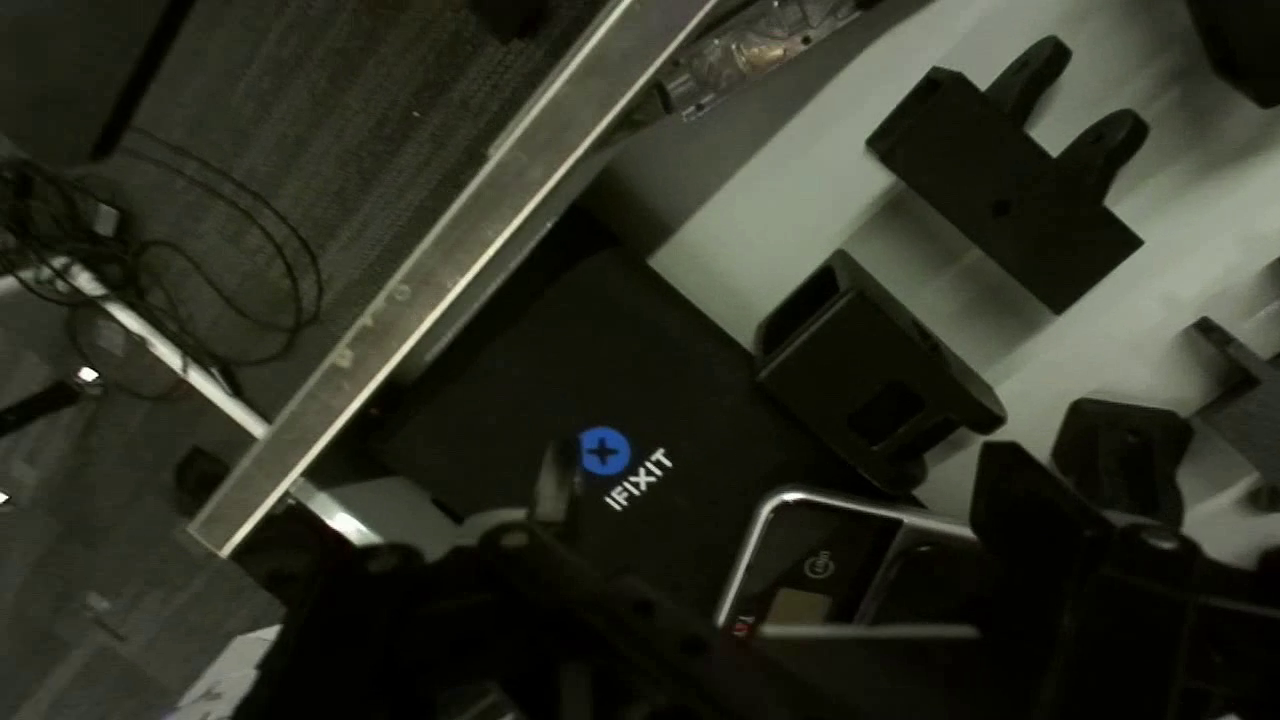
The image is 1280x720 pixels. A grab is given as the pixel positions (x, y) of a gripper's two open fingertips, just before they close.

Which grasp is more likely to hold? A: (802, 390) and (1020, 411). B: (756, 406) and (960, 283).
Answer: B

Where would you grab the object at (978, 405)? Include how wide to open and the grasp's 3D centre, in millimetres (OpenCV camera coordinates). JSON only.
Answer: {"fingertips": [[778, 290], [951, 442]], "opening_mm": 89, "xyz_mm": [81, 2, 268]}

